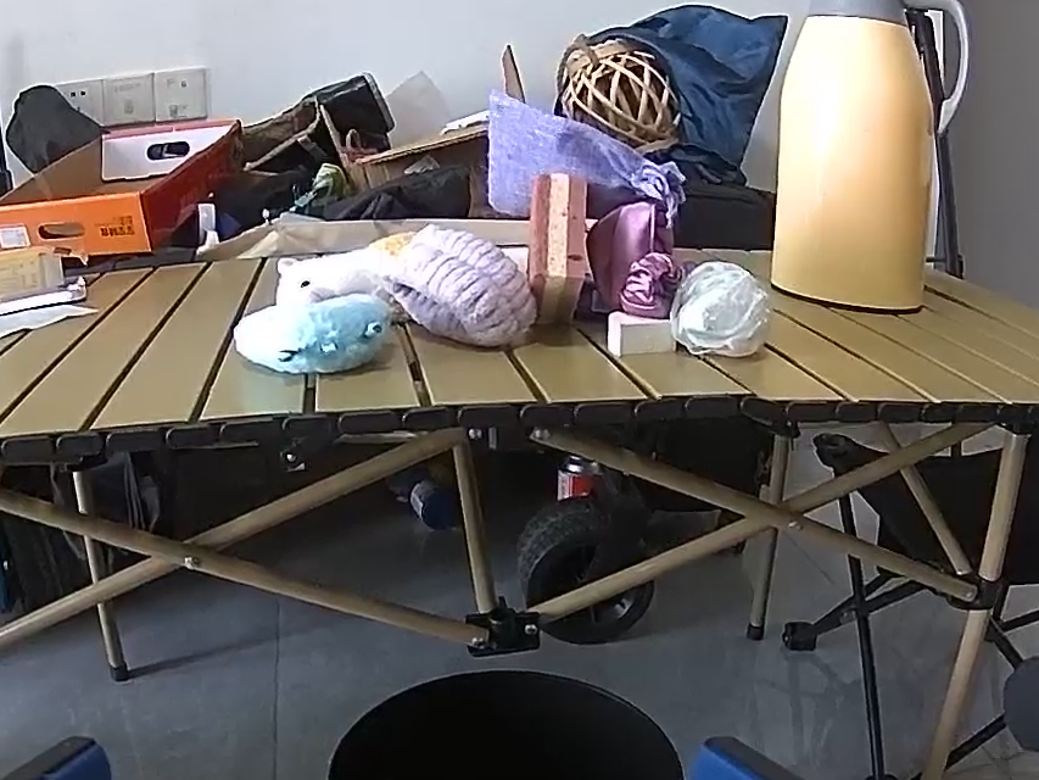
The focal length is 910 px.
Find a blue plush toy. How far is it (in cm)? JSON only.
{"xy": [312, 333], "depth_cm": 49.4}
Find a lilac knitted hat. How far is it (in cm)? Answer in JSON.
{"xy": [467, 300], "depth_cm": 53.0}
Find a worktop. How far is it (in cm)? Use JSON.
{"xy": [117, 402], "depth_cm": 49.1}
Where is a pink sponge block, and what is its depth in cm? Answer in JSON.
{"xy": [559, 240], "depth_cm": 52.4}
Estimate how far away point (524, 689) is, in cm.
62.0
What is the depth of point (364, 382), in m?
0.50
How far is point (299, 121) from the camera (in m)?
1.28
